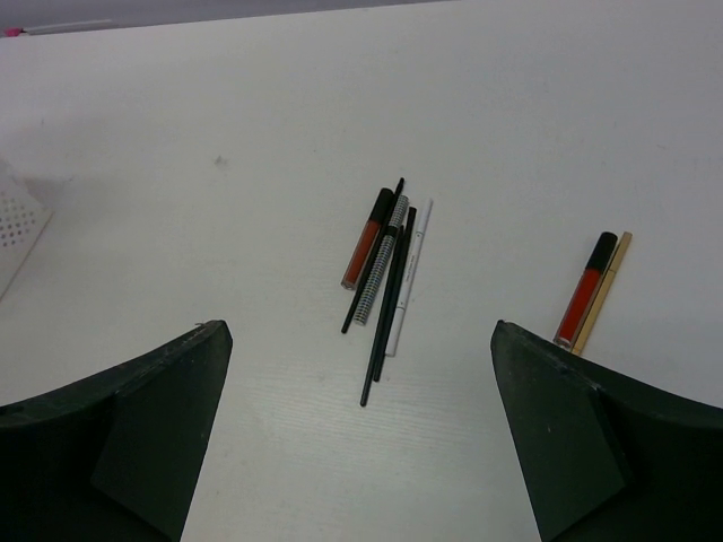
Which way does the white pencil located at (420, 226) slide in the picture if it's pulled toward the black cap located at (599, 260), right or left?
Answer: right
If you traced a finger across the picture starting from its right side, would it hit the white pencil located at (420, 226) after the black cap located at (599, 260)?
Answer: yes
